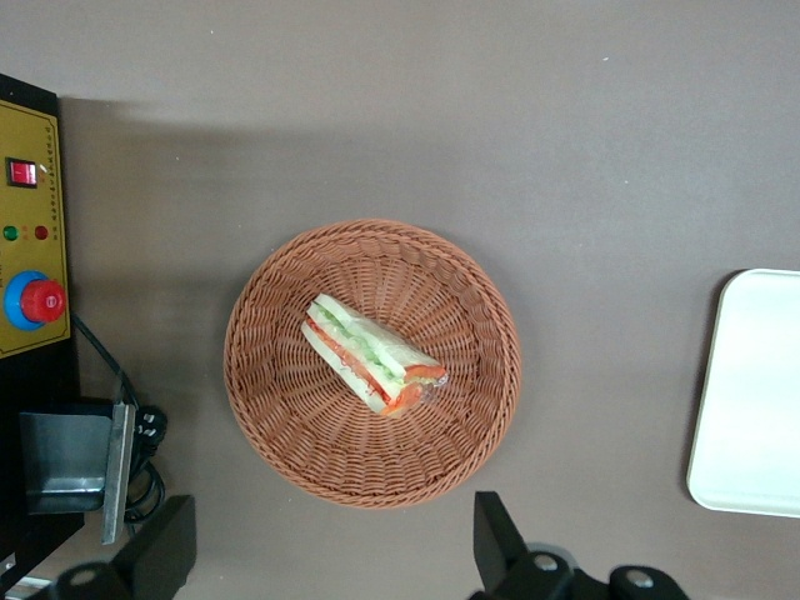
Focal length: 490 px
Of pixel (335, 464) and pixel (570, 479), pixel (335, 464) is higher.
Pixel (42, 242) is 2.0 inches above the table.
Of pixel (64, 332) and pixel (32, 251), pixel (32, 251) is higher.
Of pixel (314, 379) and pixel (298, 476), pixel (298, 476) is higher.
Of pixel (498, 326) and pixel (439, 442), pixel (439, 442) is lower.
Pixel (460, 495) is 0.0 inches above the table.
